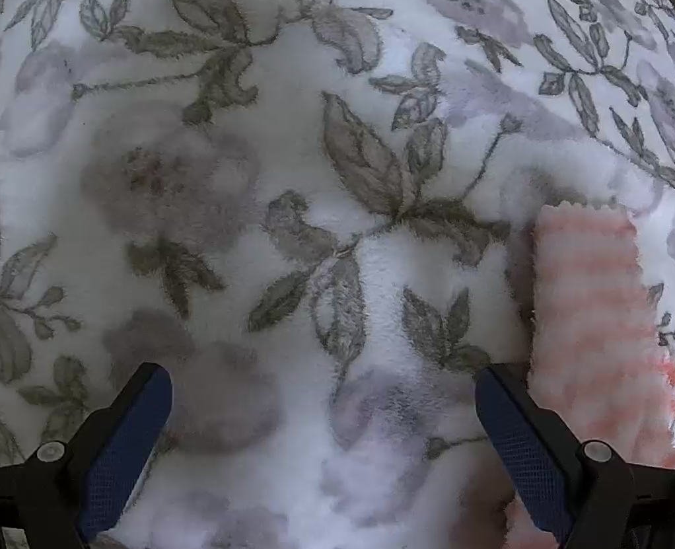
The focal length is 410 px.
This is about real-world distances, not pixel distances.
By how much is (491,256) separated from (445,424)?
0.230ft

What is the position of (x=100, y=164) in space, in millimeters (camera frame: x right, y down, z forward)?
(-94, -43, 137)

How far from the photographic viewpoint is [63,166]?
13.4cm

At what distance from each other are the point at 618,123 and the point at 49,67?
30.7cm

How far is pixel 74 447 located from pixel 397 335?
0.113 meters

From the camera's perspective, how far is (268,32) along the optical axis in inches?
6.02

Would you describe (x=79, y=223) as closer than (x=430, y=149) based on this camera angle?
Yes

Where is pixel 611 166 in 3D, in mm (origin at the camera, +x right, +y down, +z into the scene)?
(136, -51, 162)

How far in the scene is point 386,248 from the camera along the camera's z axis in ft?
0.496

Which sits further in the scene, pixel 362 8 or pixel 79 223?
pixel 362 8

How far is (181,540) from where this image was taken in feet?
0.409

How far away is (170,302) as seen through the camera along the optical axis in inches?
5.34

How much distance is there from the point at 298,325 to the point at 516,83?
157 millimetres

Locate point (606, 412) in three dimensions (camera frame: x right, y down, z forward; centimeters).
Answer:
(10.3, 5.3, 12.3)

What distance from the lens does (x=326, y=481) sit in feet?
0.450

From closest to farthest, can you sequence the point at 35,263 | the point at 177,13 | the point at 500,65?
the point at 35,263
the point at 177,13
the point at 500,65

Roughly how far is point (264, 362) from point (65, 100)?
0.142m

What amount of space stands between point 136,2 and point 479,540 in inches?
11.69

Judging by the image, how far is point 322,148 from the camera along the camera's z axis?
0.499ft

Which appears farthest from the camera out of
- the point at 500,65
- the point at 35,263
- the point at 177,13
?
the point at 500,65

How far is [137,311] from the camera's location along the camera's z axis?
0.437 ft

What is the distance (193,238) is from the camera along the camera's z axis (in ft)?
0.458

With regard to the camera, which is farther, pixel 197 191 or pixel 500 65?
pixel 500 65
